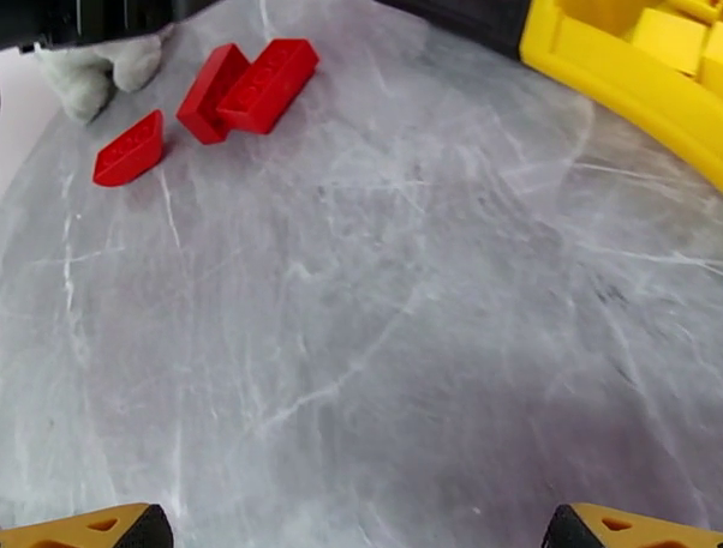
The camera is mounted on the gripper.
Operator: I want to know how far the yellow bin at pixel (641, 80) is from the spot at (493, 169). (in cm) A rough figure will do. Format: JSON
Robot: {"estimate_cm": 8}
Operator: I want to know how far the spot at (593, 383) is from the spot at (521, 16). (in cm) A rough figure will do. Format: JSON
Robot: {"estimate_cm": 15}
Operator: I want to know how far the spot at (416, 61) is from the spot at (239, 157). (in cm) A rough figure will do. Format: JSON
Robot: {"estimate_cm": 12}
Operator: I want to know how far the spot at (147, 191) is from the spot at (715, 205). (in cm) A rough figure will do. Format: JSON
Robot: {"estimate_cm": 33}
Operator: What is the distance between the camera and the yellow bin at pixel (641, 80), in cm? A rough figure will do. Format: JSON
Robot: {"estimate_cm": 16}
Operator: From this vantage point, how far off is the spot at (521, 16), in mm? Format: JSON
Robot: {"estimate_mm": 191}
